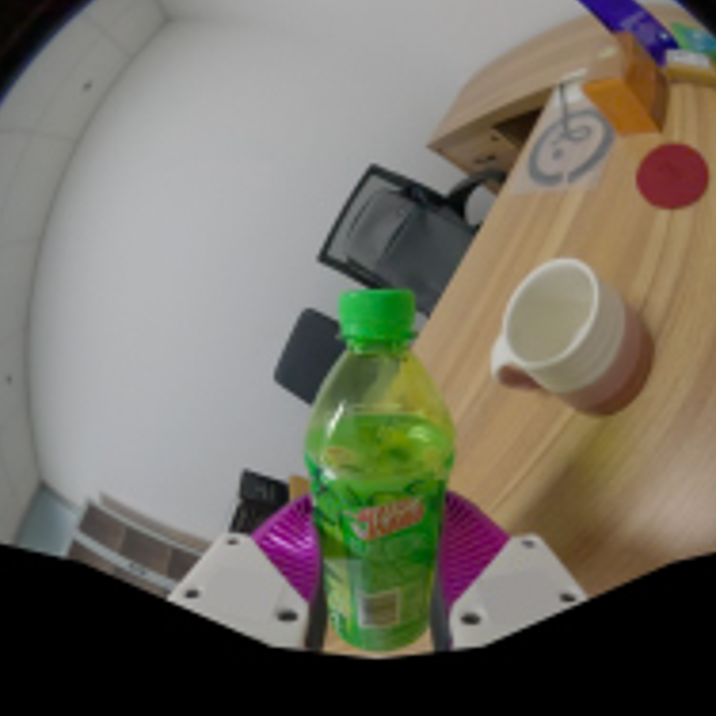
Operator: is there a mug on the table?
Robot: Yes, there's a mug sitting on the table.
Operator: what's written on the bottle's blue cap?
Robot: The cap is green, with no visible writing
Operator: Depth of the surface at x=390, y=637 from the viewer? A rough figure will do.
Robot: About 11 cm from the camera.
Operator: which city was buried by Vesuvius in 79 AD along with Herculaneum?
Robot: Pompeii
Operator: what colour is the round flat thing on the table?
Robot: Dark red
